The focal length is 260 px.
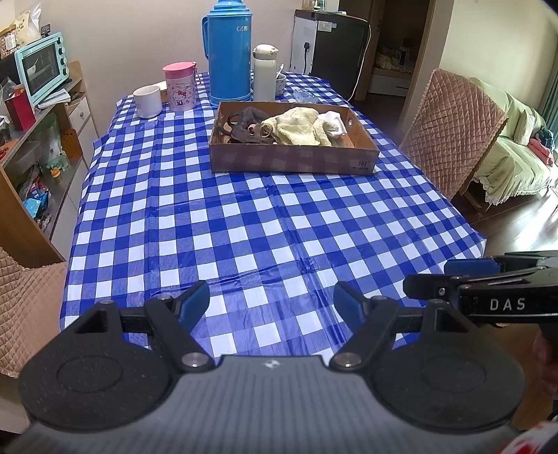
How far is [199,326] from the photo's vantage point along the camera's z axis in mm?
302

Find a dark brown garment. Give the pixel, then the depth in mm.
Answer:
(246, 124), 523 mm

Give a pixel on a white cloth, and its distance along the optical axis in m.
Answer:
(333, 122), 0.569 m

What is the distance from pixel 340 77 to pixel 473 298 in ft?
4.344

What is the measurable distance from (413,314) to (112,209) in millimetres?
494

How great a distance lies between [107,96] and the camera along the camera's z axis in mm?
1153

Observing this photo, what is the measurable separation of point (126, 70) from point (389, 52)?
3422 mm

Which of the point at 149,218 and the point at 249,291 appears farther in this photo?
the point at 149,218

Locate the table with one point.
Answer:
(244, 224)

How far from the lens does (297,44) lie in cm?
117.0

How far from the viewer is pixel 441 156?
38.30 inches

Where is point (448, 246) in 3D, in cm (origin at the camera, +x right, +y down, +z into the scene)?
(33.6, 4.6, 41.4)

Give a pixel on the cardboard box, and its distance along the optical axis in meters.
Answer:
(293,164), 0.498 meters

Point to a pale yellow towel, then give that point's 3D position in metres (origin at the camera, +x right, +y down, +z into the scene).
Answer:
(300, 127), at (0.058, -0.193, 0.512)

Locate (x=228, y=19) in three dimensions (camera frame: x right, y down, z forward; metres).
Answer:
(-0.113, -0.529, 0.523)

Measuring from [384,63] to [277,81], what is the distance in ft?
9.961

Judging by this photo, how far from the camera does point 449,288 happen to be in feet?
0.456

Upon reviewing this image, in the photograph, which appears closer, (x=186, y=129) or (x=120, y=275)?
(x=120, y=275)

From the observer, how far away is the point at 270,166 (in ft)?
1.629

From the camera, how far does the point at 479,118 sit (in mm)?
733

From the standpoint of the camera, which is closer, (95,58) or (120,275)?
(120,275)

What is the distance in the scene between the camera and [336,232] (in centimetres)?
42.0
